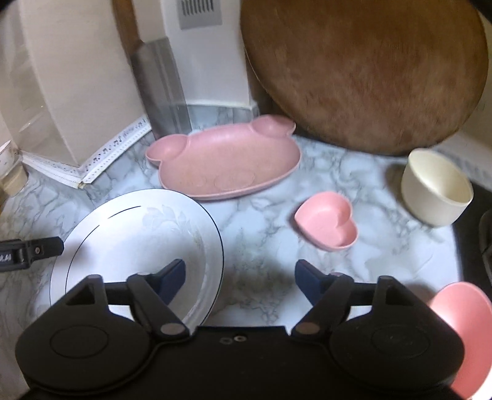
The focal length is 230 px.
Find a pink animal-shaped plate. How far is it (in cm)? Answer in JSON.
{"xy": [227, 162], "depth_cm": 33.2}
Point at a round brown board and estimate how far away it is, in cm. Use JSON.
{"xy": [363, 70], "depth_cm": 23.4}
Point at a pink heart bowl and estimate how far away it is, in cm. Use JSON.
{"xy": [326, 222], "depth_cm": 24.7}
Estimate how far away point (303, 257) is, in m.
0.225
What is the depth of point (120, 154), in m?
0.295
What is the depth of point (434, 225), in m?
0.222
